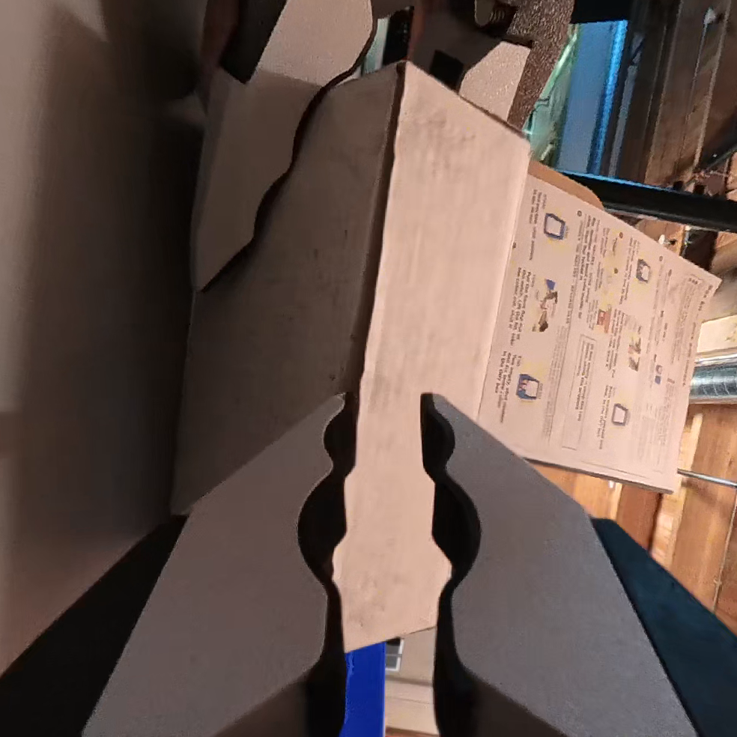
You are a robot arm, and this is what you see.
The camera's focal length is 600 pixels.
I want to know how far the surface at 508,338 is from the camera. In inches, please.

24.8 in

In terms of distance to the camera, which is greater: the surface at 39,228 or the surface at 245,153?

the surface at 245,153

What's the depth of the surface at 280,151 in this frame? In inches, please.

7.2 in

